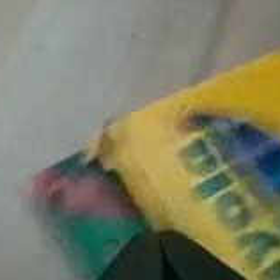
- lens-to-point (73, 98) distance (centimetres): 13
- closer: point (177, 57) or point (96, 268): point (96, 268)
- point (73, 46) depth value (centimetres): 13
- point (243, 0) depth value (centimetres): 15
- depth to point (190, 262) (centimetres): 9
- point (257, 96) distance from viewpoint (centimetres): 13
